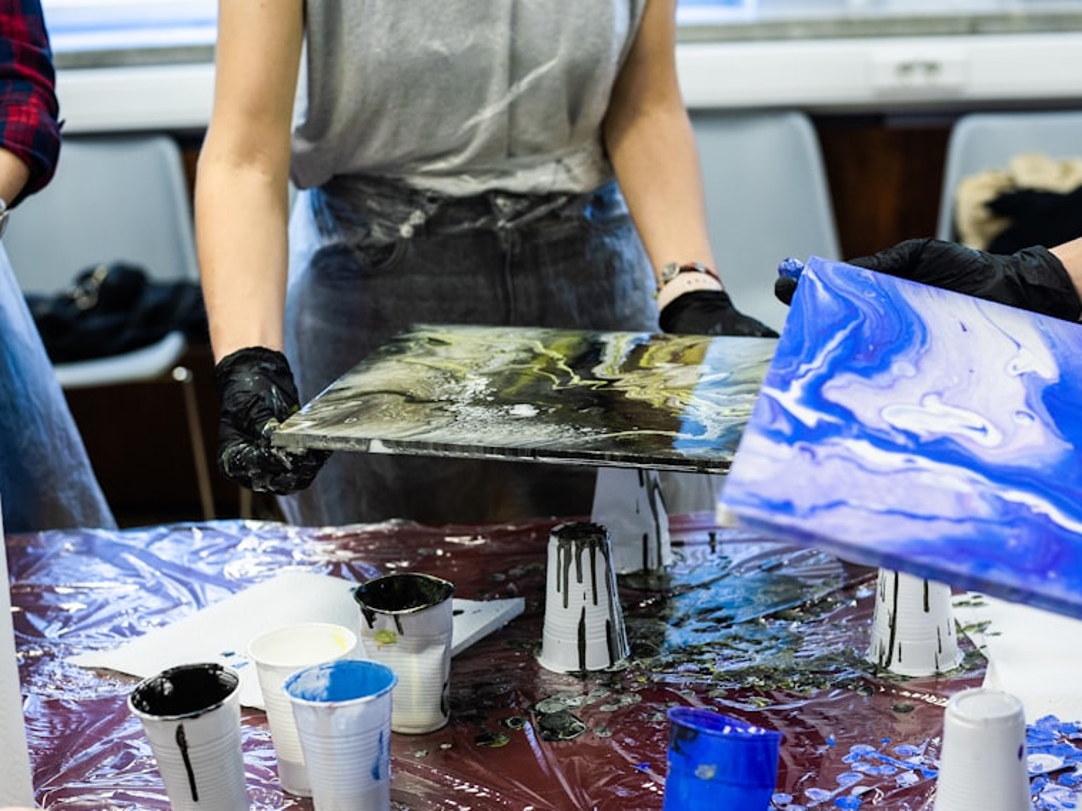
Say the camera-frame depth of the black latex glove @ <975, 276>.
Around 1.41 m.

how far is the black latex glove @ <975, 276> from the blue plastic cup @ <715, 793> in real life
Around 0.42 m.

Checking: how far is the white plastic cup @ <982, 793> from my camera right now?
Around 1.16 m.

